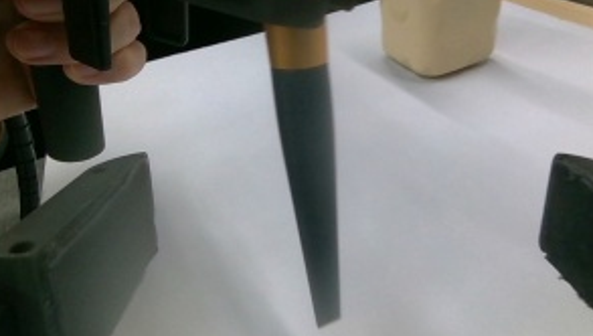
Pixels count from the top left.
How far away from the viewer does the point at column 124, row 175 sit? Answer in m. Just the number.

0.083

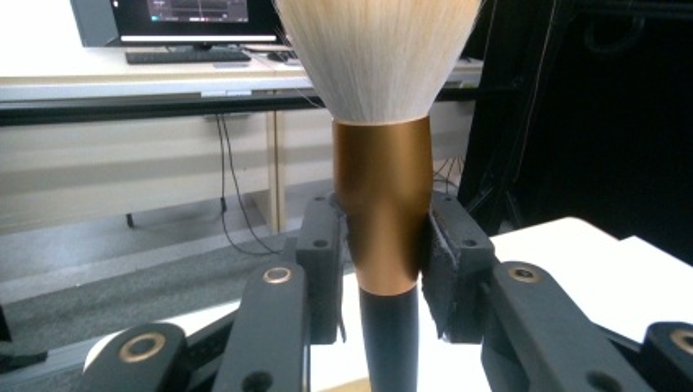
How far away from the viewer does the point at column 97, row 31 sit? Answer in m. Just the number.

1.389

